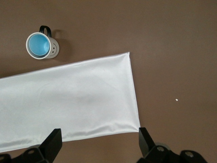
Measured against the claw, the mug near (53, 50) lies left.
To be level with the mug near (53, 50), the gripper must still advance 35.9 cm.
Viewed through the wrist-mounted camera, the mug near (53, 50) is displaced vertically from the gripper's boresight by 14.0 cm up.
